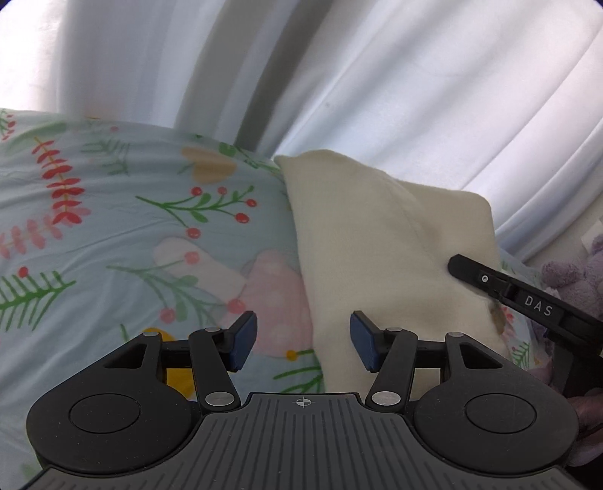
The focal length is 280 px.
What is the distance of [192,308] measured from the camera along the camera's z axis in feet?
0.612

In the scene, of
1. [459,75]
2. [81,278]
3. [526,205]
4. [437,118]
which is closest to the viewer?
[81,278]

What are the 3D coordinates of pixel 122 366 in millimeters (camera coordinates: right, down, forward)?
(-58, 38, 72)

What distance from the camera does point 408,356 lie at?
0.265 ft

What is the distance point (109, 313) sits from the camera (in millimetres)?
154

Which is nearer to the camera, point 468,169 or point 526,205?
point 468,169

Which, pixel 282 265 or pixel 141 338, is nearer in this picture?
pixel 141 338

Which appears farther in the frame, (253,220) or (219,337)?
(253,220)

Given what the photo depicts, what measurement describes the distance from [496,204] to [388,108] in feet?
1.087

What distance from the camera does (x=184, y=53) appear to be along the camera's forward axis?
0.231 meters

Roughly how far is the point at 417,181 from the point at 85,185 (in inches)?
18.48

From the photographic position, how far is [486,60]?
256 mm

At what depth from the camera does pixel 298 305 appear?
0.224 meters

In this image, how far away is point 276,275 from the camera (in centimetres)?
23.3

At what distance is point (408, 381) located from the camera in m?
0.067

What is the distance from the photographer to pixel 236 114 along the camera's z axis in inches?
12.37

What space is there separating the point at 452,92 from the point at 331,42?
18.0 cm

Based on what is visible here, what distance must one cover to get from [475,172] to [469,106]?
5.53 inches

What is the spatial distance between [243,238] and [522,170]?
0.515m

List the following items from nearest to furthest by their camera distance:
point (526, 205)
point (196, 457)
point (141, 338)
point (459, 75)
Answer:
point (196, 457), point (141, 338), point (459, 75), point (526, 205)

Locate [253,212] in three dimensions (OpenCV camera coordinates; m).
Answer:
(-0.047, -0.036, 0.269)

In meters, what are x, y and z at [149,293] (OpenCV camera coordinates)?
(-0.108, 0.031, 0.178)

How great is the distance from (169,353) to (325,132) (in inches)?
13.49
